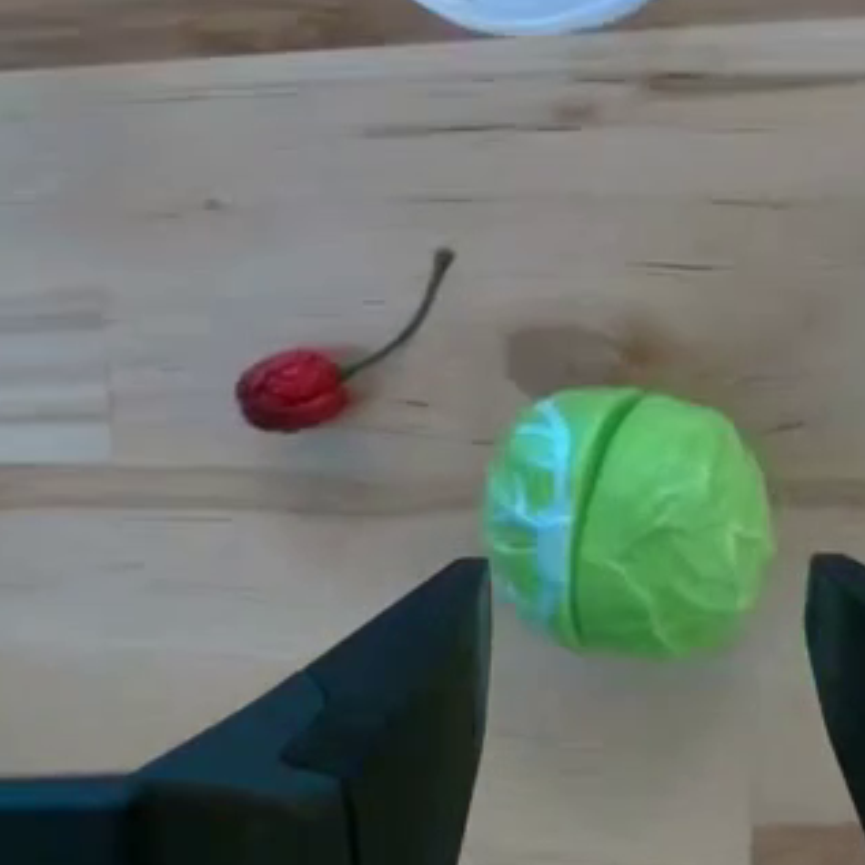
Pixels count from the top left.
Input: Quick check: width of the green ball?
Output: Approximately 50 millimetres.
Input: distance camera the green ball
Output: Approximately 145 millimetres.
